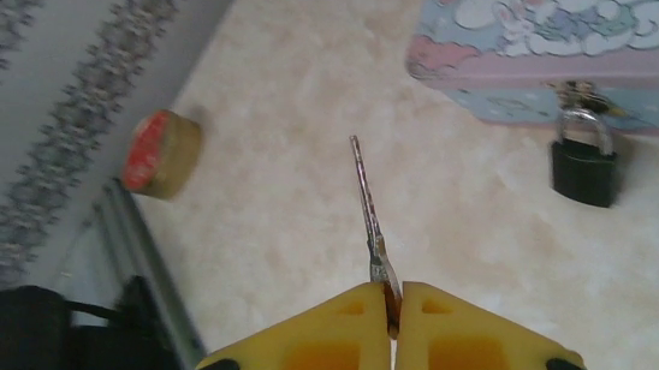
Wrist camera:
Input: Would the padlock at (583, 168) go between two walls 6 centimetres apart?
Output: yes
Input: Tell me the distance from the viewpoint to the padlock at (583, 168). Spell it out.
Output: twenty-two centimetres
